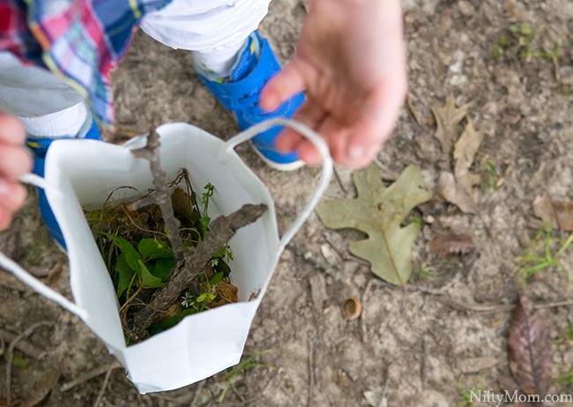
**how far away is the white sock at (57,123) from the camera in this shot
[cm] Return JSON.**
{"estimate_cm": 46.9}

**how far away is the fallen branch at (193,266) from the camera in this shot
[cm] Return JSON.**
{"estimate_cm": 34.2}

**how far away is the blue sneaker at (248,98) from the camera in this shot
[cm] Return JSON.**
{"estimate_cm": 57.7}

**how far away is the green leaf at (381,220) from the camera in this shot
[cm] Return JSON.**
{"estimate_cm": 60.9}

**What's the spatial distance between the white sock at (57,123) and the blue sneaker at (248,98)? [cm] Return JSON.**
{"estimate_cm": 21.2}

